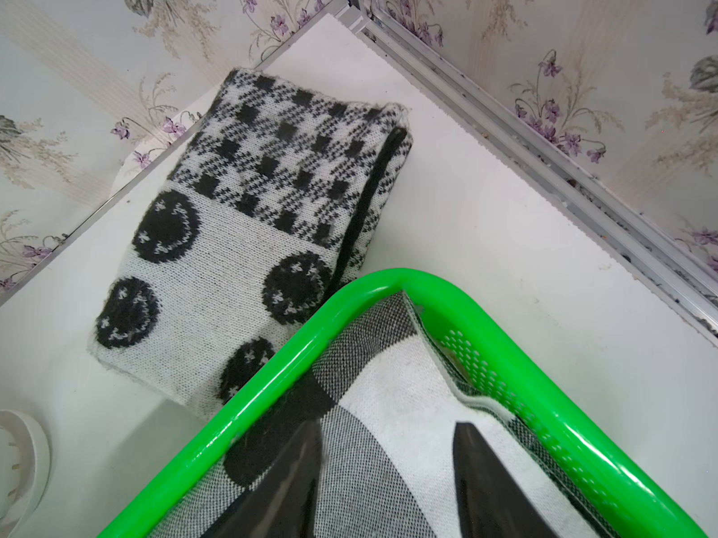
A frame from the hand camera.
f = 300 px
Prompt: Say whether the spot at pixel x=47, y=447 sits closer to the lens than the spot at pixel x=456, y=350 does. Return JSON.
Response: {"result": false}

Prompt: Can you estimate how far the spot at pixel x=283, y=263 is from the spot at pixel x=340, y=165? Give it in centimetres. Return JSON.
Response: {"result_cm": 9.5}

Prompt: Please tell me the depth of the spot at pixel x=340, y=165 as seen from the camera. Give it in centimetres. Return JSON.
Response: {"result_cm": 27.1}

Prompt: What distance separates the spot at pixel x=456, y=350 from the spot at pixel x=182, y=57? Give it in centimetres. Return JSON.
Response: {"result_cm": 43.0}

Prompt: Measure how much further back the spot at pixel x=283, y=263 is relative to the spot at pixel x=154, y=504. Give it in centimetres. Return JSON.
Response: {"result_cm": 8.1}

